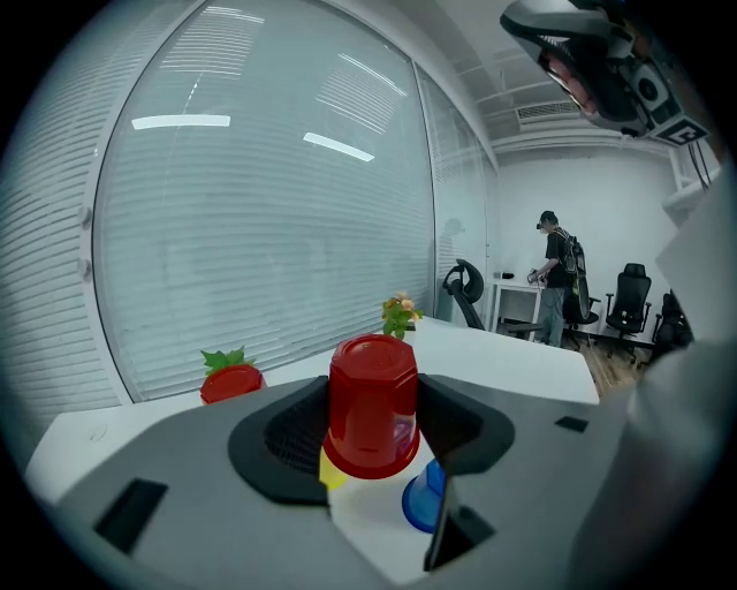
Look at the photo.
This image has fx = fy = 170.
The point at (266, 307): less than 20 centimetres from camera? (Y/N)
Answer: N
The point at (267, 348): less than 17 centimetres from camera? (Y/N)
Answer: N
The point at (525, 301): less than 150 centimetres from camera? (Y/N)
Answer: N
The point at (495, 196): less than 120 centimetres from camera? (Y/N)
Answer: N
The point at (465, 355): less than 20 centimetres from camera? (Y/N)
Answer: N
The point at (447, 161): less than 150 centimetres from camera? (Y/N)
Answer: Y
